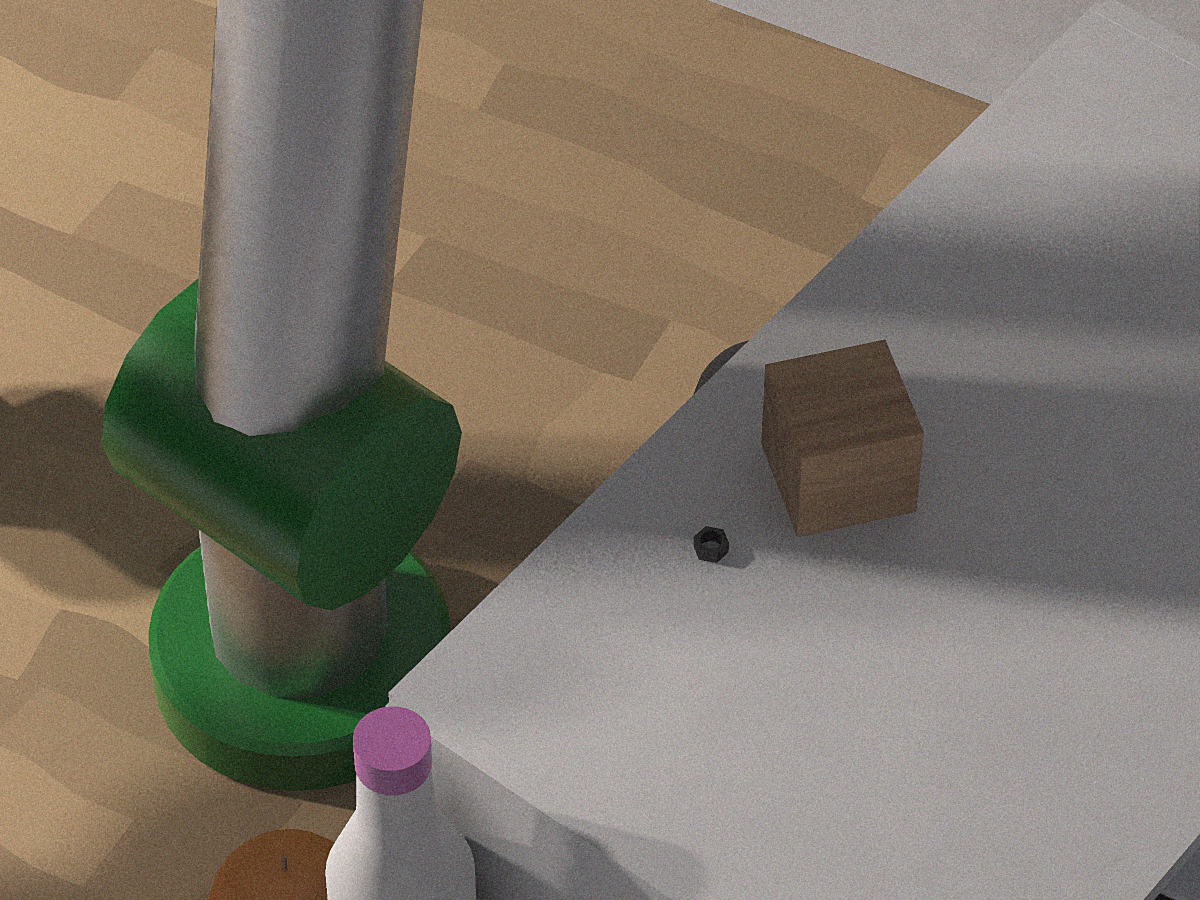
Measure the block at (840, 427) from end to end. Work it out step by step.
Physical size: about 7.3 cm
Edges: (824, 352), (861, 523)
Size in the image = sqrt((861 - 824)^2 + (523 - 352)^2) = 175 px
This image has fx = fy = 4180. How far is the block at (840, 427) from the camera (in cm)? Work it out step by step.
Depth = focal length * physical size / size in the image = 4180 * 7.3 / 175 = 174.4 cm
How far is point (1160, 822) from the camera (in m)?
1.637
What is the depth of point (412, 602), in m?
1.891
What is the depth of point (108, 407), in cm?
175.9
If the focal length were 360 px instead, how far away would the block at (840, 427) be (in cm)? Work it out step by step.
Depth = focal length * physical size / size in the image = 360 * 7.3 / 175 = 15.0 cm
